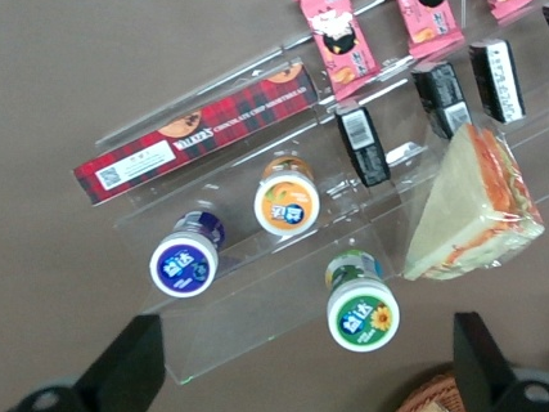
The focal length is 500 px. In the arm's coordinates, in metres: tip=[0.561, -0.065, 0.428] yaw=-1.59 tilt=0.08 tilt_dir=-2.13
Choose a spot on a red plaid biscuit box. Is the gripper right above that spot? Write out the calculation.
Red plaid biscuit box: at (196, 143)
Going straight down, the gripper lands at: (312, 138)
Gap right in the picture ~ -0.109 m
Gap up in the picture ~ 0.006 m
Picture right, in the arm's axes = (cos(yaw), sin(yaw)) = (cos(-1.59), sin(-1.59)) = (-0.019, -1.000)
Picture up, in the arm's axes = (-sin(yaw), cos(yaw)) = (1.000, -0.019)
Move = gap right * picture right + gap up * picture up = -0.109 * (-0.019, -1.000) + 0.006 * (1.000, -0.019) = (0.008, 0.109) m
Target = tip + move = (0.561, -0.065) + (0.008, 0.109) = (0.569, 0.044) m
Length of the move = sqrt(0.008**2 + 0.109**2) = 0.109 m
Lined up (within 0.02 m)? 0.109 >= 0.02, so no
